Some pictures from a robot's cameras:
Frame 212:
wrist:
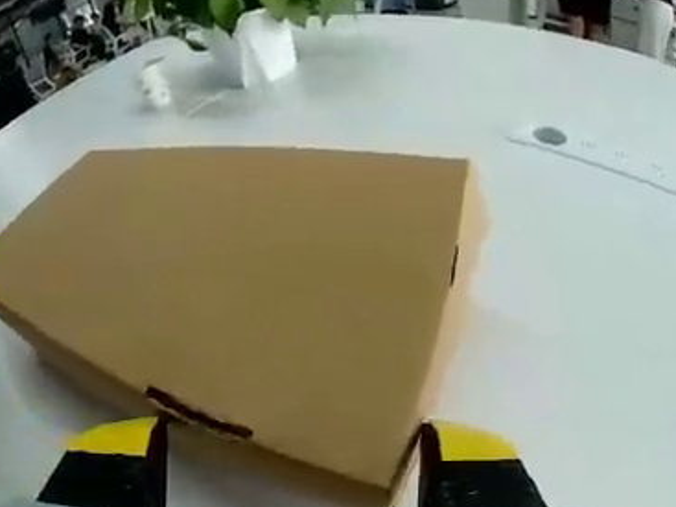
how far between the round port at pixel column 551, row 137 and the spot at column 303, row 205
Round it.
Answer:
Approx. 0.34 m.
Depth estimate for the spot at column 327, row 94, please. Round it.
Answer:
Approx. 0.51 m.
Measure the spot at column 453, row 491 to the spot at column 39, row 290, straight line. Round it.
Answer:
Approx. 0.19 m.
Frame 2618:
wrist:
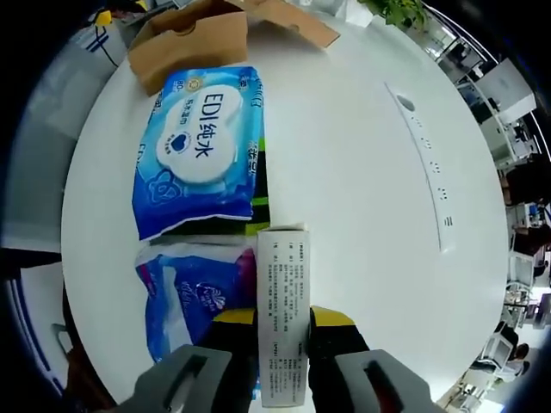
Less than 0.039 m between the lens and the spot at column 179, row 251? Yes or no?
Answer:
No.
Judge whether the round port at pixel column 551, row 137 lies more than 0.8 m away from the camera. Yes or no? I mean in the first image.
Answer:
No.
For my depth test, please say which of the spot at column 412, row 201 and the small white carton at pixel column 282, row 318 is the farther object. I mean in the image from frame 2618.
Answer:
The spot at column 412, row 201.
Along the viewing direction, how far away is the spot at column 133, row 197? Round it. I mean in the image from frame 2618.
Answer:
Approx. 0.11 m.
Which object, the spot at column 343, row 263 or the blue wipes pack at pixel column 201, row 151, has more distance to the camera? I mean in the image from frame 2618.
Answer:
The spot at column 343, row 263.
